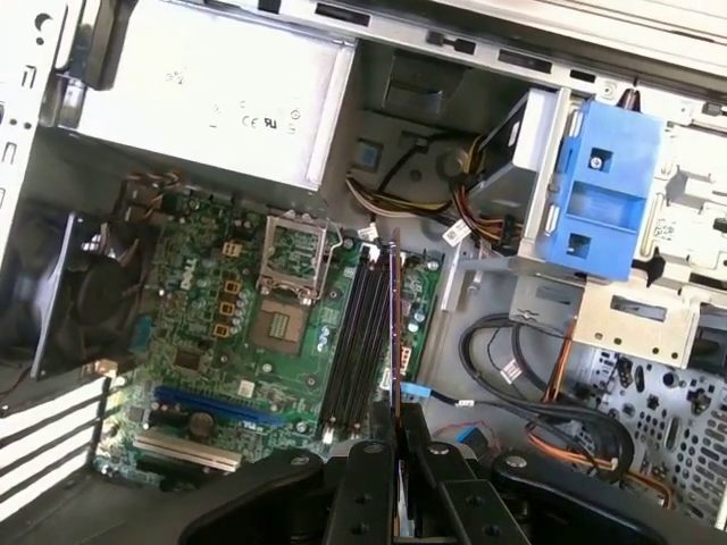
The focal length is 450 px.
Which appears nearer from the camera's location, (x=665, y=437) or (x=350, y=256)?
(x=665, y=437)

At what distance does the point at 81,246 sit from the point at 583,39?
277 mm

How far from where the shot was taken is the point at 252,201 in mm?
379

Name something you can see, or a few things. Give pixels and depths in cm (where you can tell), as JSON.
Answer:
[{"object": "blue drive caddy", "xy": [602, 187], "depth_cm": 21.7}, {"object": "ram", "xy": [394, 329]}]

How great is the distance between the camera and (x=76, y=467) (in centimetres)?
36.2

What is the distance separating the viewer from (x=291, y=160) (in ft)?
0.748

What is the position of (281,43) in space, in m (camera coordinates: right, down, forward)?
(-0.042, -0.119, 0.227)

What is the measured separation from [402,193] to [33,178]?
0.254 meters

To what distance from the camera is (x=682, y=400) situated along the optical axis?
27.7 cm

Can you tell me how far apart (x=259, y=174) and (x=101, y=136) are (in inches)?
3.31

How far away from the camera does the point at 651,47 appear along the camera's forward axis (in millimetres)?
206

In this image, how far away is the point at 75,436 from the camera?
34.7 cm

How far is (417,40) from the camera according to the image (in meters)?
0.218

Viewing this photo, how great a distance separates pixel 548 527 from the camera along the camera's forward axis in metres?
0.098

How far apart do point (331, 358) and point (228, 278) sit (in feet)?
0.353

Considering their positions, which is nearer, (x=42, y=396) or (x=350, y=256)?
(x=42, y=396)

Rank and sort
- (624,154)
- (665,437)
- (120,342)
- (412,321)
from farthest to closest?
(412,321), (120,342), (665,437), (624,154)

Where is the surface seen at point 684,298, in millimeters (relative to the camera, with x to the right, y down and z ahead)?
(163, 11, 226)
